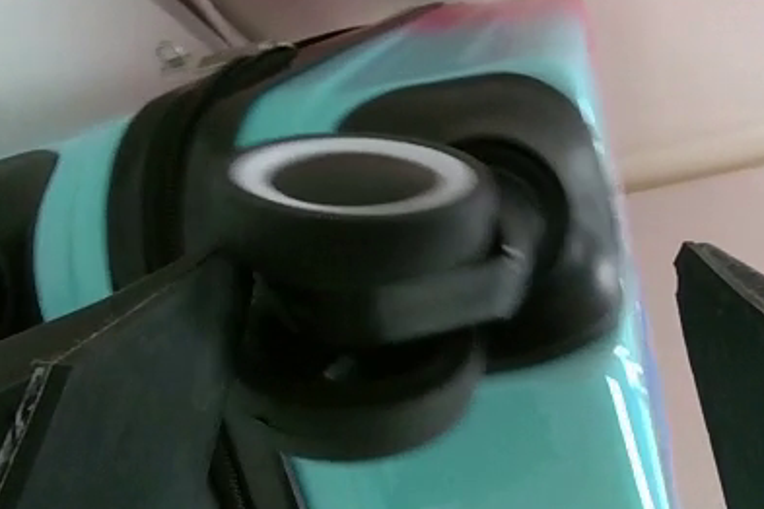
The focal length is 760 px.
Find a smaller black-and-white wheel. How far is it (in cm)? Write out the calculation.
Location: (323, 210)
Edge pixels: (220, 212), (496, 212)
Apparent span = 496 - 220 = 276 px
True span ≈ 5.0 cm
Depth = focal length × true span / apparent span = 760 × 5.0 / 276 = 13.8 cm
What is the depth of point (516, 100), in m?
0.21
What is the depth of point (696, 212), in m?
0.95
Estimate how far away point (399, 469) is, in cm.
21.3
